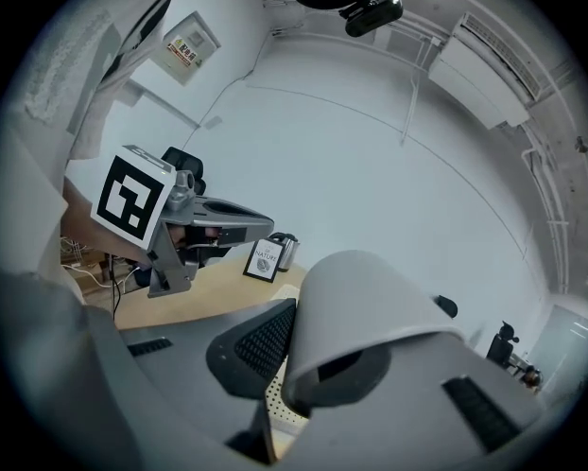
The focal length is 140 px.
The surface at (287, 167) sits 107 cm from the camera.
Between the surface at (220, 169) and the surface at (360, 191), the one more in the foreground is the surface at (360, 191).
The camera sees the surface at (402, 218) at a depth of 93 cm.
